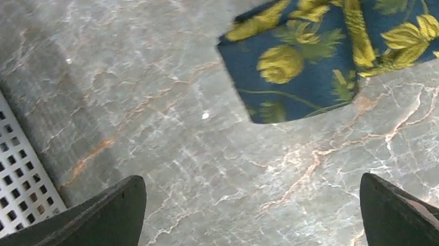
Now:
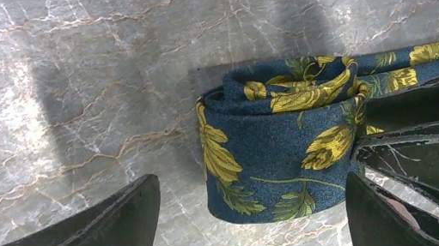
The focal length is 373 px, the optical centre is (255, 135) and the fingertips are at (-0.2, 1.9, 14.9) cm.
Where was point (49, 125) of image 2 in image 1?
[147, 65]
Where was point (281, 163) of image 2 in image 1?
[250, 78]
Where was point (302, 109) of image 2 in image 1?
[249, 36]
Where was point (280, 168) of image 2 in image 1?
[251, 82]
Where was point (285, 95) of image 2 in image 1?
[236, 28]
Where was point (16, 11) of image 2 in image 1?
out of view
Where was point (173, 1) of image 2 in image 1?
out of view
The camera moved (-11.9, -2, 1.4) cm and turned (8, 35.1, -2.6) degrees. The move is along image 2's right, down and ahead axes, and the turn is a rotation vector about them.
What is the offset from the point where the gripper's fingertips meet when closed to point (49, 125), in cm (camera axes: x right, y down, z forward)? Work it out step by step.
Match in image 1: (147, 65)
Lens distortion: small
With the camera's turn undone = (147, 65) rotated by (-8, -35.1, 2.6) degrees = (-197, 83)
Parallax in x = -197 − 49 = -246 px
Pixels from centre = -197 − 255 = -452 px
Depth = (focal length × move right − pixels from centre × move ahead) ÷ parallax = (373 × (-11.9) − (-452) × 1.4) ÷ (-246) = (-4438.7 − (-632.8)) ÷ (-246) = -3805.9 ÷ (-246) = 15.5 cm
Right of the camera = (x − centre x) × depth ÷ focal length = (49 − 255) × 15.5 ÷ 373 = -8.6 cm
Down from the camera = (y − centre y) × depth ÷ focal length = (125 − 135) × 15.5 ÷ 373 = -0.4 cm
Offset = (right, down, depth) − fingertips = (-8.6, -0.4, 15.5) − (-0.2, 1.9, 14.9) = (-8.4, -2.3, 0.6) cm
Would closing now pinch that exact spot? no
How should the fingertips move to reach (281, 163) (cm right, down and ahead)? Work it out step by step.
Match in image 1: (250, 78)
Lens distortion: small
With the camera's turn undone = (250, 78) rotated by (-8, -35.1, 2.6) degrees = (-11, 119)
Parallax in x = -11 − 281 = -292 px
Pixels from centre = -11 − 255 = -266 px
Depth = (focal length × move right − pixels from centre × move ahead) ÷ parallax = (373 × (-11.9) − (-266) × 1.4) ÷ (-292) = (-4438.7 − (-372.4)) ÷ (-292) = -4066.3 ÷ (-292) = 13.9 cm
Right of the camera = (x − centre x) × depth ÷ focal length = (281 − 255) × 13.9 ÷ 373 = 1.0 cm
Down from the camera = (y − centre y) × depth ÷ focal length = (163 − 135) × 13.9 ÷ 373 = 1.0 cm
Offset = (right, down, depth) − fingertips = (1.0, 1.0, 13.9) − (-0.2, 1.9, 14.9) = (1.2, -0.9, -1.0) cm
Would closing now pinch that exact spot? maybe
